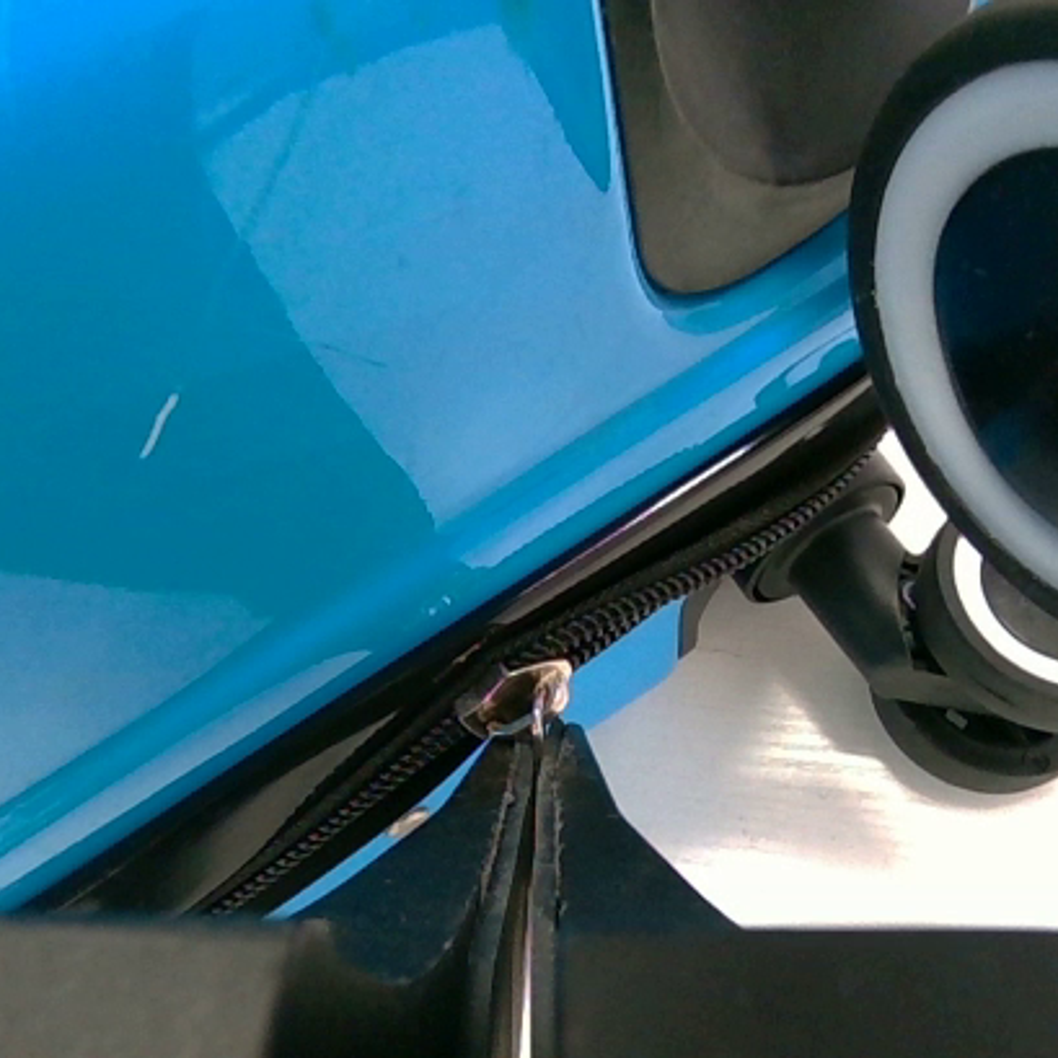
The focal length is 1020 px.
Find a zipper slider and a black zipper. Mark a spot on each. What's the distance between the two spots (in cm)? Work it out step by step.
Zipper slider: pixel (518, 699), depth ≈ 14.4 cm
Black zipper: pixel (438, 743), depth ≈ 14.3 cm
Offset in the image plane ≈ 1.3 cm
Depth offset = 14.4 − 14.3 = 0.1 cm
Distance = √(offset in the image plane² + depth offset²) = √(1.3² + 0.1²) = 1.3 cm
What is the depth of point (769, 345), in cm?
13.9
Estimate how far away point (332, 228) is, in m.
0.095
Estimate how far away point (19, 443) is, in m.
0.092
